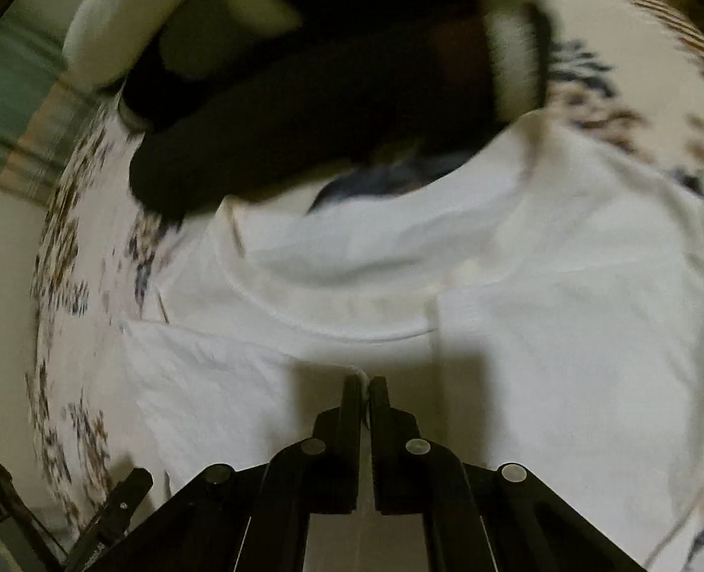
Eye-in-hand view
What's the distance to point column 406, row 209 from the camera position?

Looks like 13.8 cm.

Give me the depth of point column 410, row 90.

About 11.3 cm.

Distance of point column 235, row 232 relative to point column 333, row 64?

It comes to 11.8 cm.

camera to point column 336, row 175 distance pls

Looks like 16.3 cm.

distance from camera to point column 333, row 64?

10.8 cm from the camera.

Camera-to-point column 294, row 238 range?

I'd estimate 16.4 cm.

